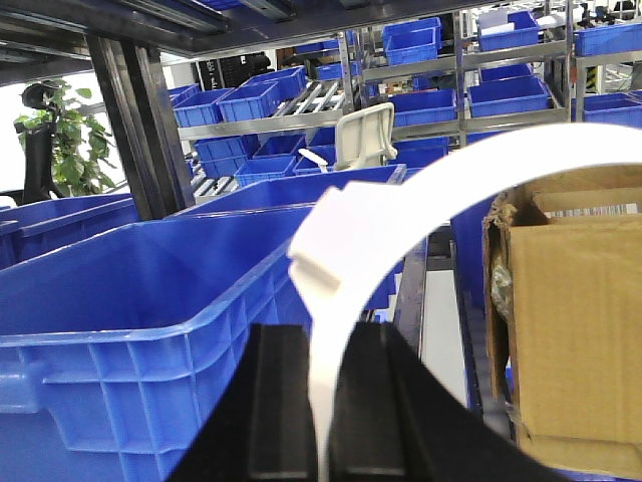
| the large blue bin at (x=130, y=301) z-depth | 71.6 centimeters |
| the white curved strip at (x=401, y=211) depth from viewpoint | 10.2 centimeters |
| further back: the cardboard box at (x=572, y=331) or pixel (x=527, y=462) | The cardboard box at (x=572, y=331) |
| viewer distance to pixel (x=395, y=232) | 10.1 centimeters |
| pixel (x=273, y=279) camera depth | 42.1 centimeters |
| distant one of pixel (x=312, y=181), pixel (x=410, y=230) | Pixel (x=312, y=181) |
| lens-to-pixel (x=104, y=379) distance | 30.5 centimeters |
